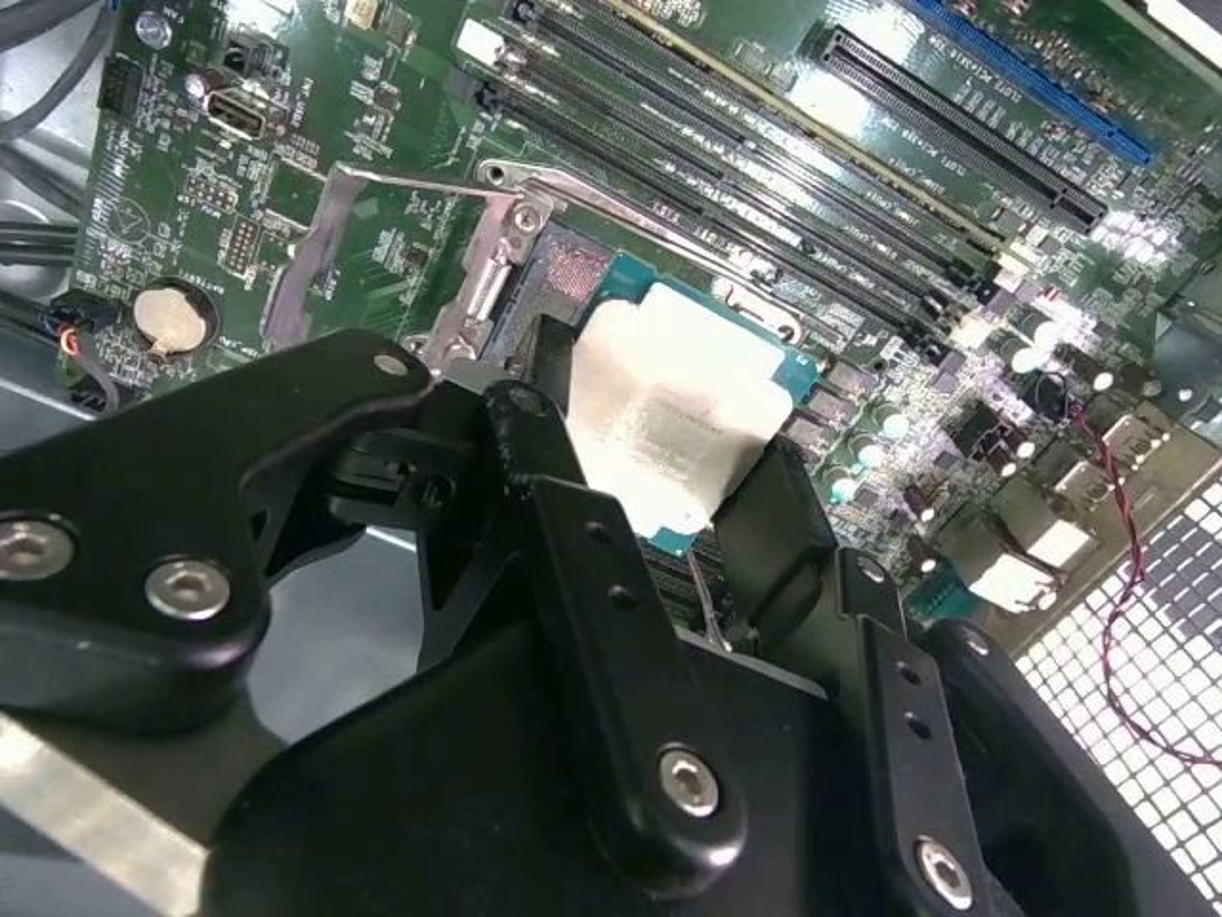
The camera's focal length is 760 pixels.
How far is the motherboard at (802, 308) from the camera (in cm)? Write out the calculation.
Real size ≈ 31.4 cm
Edges: (119, 308), (1192, 308)
Size in pixels = 1192 - 119 = 1073 px
Depth = focal length * real size / size in pixels = 760 * 31.4 / 1073 = 22.2 cm
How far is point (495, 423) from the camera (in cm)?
10.5
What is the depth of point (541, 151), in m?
0.199
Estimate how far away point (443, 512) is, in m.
0.108
